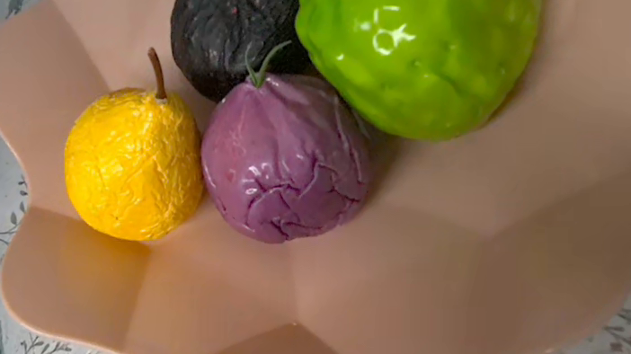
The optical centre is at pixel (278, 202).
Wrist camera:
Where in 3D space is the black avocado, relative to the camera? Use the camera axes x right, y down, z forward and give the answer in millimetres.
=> (-7, -63, 216)
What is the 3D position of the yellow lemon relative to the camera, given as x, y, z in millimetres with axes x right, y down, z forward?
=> (-40, -15, 201)
